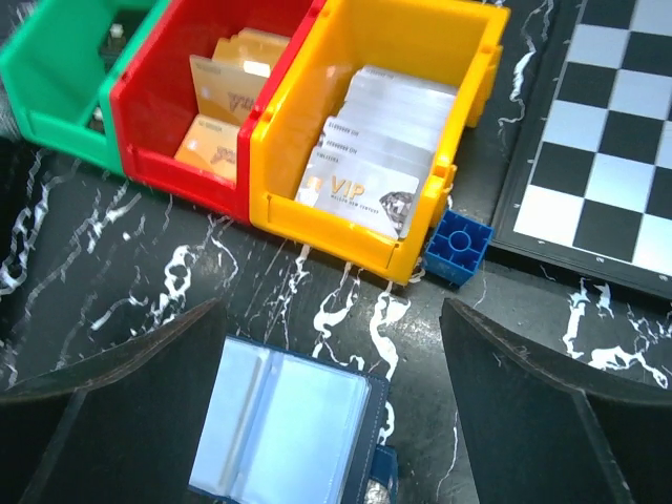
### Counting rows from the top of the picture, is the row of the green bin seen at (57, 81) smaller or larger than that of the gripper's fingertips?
Smaller.

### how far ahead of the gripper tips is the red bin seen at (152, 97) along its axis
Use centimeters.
About 21.6cm.

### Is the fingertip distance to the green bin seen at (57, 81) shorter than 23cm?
No.

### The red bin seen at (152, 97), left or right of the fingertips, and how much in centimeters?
Left by 14.1cm.

